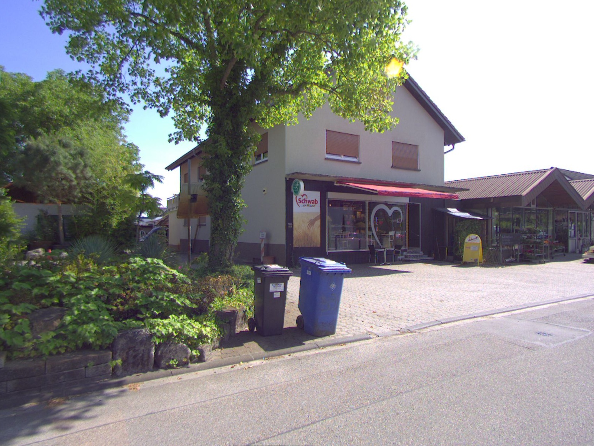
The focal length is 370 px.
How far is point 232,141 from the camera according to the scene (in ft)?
27.0

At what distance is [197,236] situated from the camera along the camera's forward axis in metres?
24.6

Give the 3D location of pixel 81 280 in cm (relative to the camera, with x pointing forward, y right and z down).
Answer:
(439, -268, 68)

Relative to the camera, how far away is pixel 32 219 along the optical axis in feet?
60.2

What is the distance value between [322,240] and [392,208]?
5.65 meters

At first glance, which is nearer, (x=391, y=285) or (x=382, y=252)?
(x=391, y=285)

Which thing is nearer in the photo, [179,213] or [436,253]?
[179,213]

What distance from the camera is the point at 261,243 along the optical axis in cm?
1584

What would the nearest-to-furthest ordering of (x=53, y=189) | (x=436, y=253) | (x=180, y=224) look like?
(x=53, y=189)
(x=436, y=253)
(x=180, y=224)

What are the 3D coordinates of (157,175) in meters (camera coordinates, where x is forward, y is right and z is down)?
(7.60, -2.96, -0.95)

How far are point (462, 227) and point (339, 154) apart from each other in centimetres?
734

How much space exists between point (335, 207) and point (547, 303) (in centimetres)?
1509

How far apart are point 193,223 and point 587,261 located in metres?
22.3

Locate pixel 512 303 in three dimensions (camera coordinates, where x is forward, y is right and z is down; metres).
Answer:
(8.05, 4.58, 1.64)

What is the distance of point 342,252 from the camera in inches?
650

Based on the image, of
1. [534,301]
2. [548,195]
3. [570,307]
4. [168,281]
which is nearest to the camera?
[168,281]

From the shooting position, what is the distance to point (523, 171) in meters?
20.9

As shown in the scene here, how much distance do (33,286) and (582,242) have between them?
2952cm

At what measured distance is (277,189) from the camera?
1521cm

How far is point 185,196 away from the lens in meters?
8.87

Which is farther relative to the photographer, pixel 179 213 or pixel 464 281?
pixel 464 281

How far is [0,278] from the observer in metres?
4.40

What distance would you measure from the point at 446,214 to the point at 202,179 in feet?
53.7
